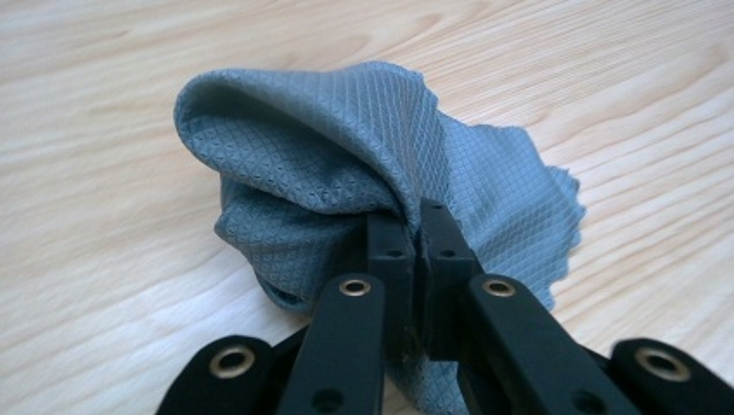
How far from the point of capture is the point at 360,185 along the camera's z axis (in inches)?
3.65

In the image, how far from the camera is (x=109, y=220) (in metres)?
0.141

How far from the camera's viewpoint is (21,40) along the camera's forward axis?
197 mm

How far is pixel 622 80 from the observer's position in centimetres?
19.8

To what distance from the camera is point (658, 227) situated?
0.148m

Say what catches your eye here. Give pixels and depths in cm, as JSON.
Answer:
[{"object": "pale wooden table", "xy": [104, 260], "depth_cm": 13.2}, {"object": "grey cloth", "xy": [347, 163], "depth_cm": 9.5}]

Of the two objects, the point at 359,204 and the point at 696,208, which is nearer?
the point at 359,204

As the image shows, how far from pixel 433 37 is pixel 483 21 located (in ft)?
0.120

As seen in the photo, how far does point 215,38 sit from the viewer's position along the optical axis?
20.5cm

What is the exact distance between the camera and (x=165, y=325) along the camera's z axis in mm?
120

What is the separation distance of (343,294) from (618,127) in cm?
17.5

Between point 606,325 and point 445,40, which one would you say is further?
point 445,40

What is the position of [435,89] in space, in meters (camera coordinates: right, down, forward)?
(0.034, -0.060, 0.189)

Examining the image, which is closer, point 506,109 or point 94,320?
point 94,320

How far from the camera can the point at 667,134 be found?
0.177 meters

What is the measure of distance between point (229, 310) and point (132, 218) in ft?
0.181

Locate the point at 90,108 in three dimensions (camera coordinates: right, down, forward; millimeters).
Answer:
(-128, -46, 172)

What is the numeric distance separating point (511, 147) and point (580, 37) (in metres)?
0.113
